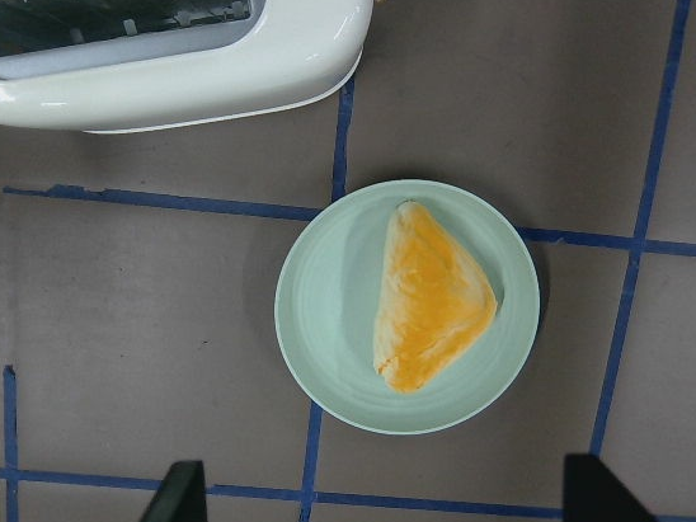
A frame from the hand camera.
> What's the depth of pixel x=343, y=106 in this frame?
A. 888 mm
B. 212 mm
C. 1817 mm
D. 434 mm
D.
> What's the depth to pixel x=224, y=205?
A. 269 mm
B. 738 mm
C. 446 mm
C.
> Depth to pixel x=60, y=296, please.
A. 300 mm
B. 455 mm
B.
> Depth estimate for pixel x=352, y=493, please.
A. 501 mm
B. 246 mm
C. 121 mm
A.
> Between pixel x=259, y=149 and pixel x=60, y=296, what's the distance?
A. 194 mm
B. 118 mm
A.
